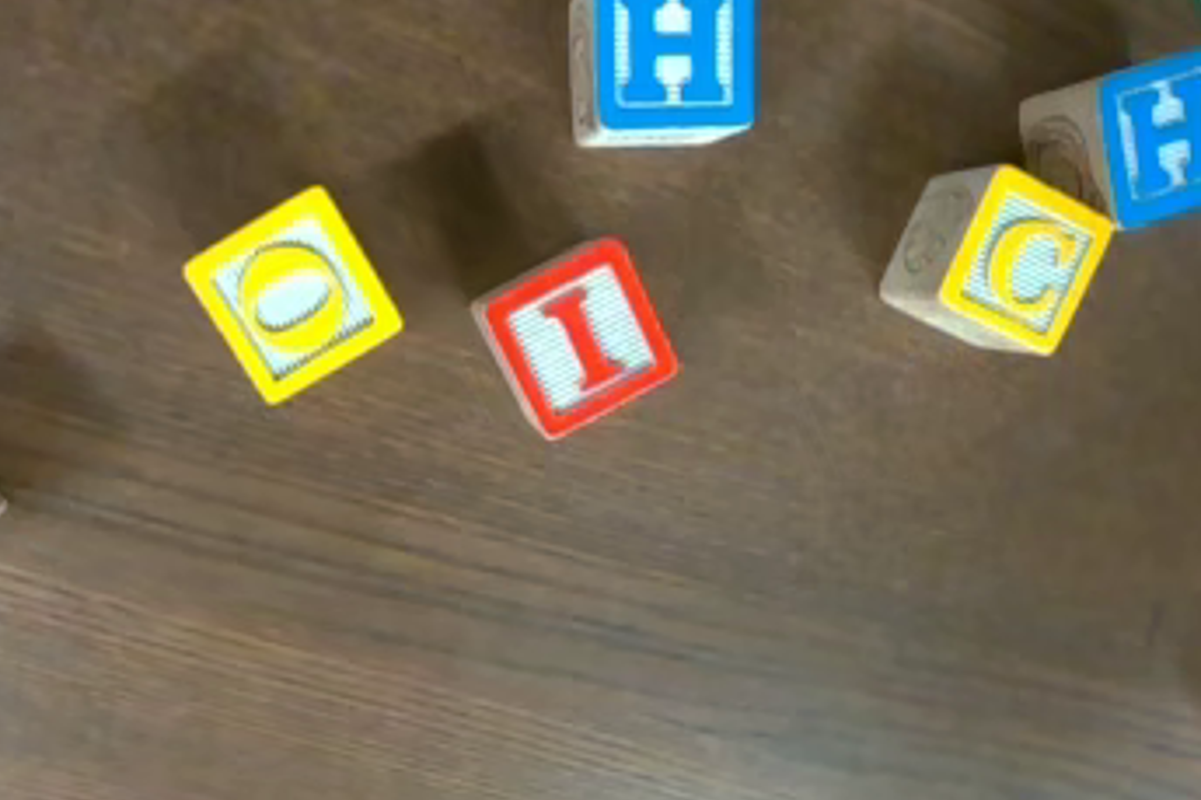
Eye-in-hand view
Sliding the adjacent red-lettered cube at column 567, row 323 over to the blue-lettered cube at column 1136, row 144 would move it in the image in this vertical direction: up.
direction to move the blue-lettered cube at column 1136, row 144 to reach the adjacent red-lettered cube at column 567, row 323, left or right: left
